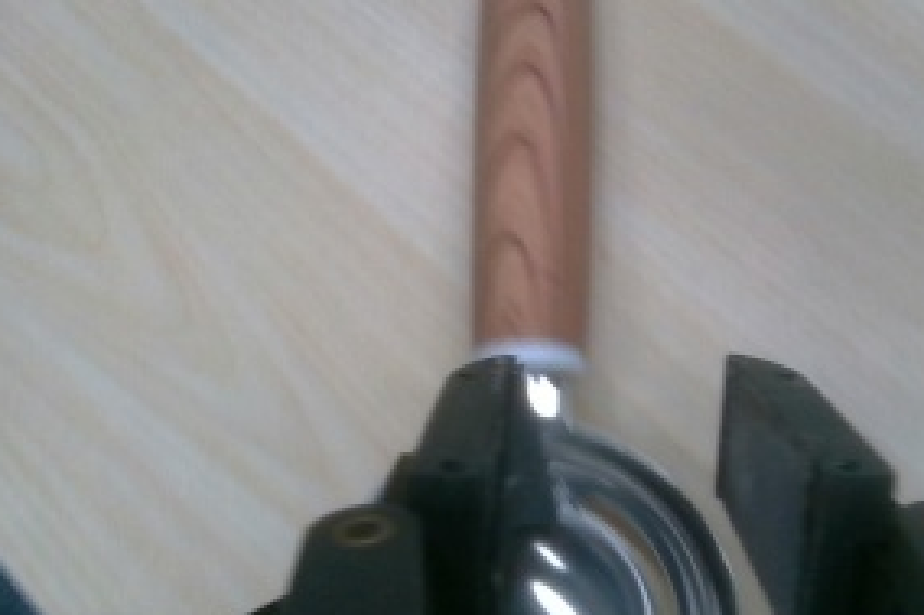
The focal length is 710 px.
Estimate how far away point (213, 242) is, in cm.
16.4
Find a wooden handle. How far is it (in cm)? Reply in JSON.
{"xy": [535, 47], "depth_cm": 14.6}
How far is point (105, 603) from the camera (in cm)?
15.1
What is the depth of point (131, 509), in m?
0.154
